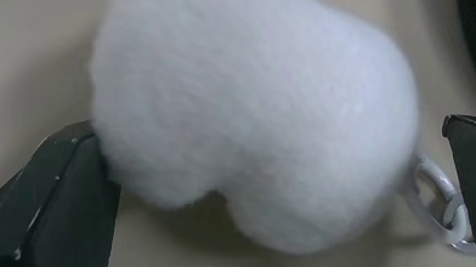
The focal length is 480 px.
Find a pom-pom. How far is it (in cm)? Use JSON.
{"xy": [251, 112], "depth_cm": 7.7}
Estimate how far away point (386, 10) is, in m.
0.143
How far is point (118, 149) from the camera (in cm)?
7.7
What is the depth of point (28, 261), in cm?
5.9
